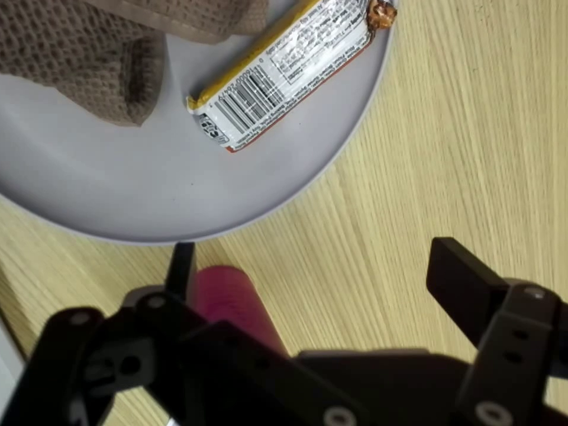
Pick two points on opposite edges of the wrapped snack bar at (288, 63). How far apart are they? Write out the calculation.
Real size ≈ 4.1 cm
Edge pixels: (264, 34), (312, 92)
Apparent size = √((312 - 264)² + (92 - 34)²) = 75 px
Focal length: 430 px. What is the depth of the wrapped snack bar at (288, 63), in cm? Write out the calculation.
Distance = focal length · real size / apparent size = 430 · 4.1 / 75 = 23.5 cm
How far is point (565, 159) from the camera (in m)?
0.333
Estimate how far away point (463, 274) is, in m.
0.135
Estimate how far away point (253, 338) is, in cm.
9.1
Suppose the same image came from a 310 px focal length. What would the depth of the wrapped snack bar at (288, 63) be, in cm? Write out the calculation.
Distance = focal length · real size / apparent size = 310 · 4.1 / 75 = 16.9 cm
